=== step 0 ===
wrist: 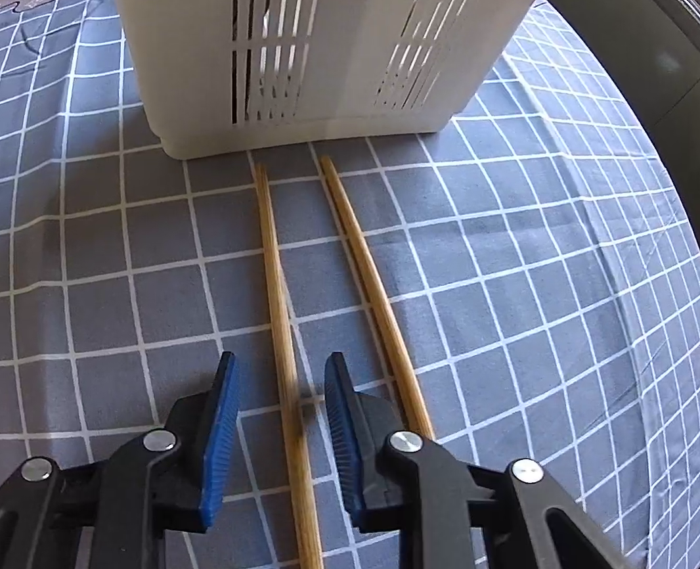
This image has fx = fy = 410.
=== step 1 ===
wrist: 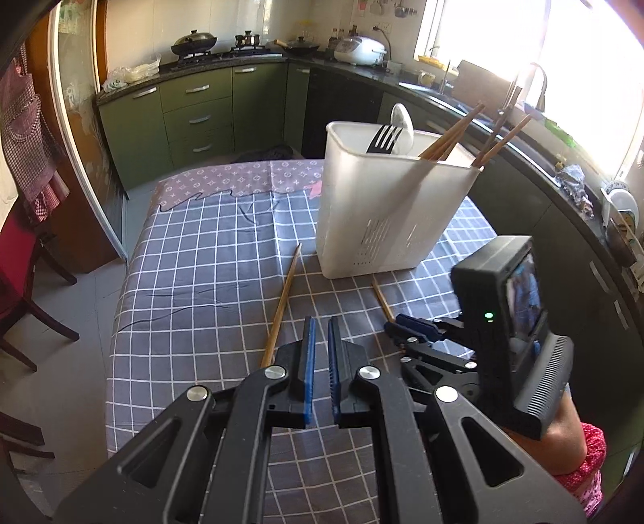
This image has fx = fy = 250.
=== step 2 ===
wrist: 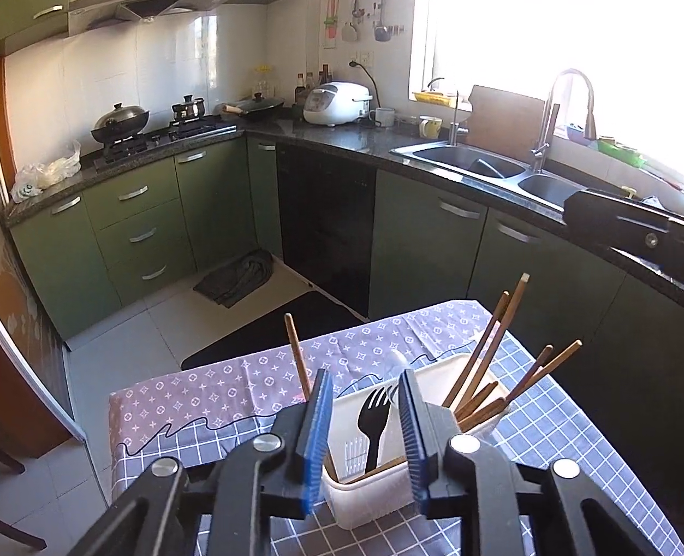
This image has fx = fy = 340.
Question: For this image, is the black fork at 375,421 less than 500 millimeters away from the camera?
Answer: Yes

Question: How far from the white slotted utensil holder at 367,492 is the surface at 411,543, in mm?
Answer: ~140 millimeters

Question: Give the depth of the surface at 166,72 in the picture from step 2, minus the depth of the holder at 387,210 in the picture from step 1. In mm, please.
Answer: 1327 millimeters

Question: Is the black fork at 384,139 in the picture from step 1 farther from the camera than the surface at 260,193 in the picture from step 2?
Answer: No

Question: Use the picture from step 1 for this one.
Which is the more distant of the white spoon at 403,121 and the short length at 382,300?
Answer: The short length

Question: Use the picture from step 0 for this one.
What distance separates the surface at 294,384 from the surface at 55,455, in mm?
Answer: ~88 millimeters

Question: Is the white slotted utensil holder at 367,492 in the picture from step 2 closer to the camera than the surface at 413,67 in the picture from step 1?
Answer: Yes

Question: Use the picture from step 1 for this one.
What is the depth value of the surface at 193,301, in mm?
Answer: ~243 millimeters

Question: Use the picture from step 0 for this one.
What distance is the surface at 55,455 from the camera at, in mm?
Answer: ~100 millimeters

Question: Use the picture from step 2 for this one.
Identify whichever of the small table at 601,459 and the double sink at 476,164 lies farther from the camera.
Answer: The double sink

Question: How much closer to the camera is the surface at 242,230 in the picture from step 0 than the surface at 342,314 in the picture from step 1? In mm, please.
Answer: 113 millimeters

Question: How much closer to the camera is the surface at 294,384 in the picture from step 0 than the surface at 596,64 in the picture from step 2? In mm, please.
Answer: 683 millimeters

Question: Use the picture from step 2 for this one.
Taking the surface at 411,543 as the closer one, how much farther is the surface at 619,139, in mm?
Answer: ~633 millimeters

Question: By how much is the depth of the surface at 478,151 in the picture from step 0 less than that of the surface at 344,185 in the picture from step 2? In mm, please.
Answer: 1027 millimeters

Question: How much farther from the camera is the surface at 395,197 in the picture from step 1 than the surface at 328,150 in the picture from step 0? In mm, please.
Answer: 29 millimeters

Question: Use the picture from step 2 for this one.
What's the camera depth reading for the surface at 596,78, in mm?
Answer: ~841 millimeters

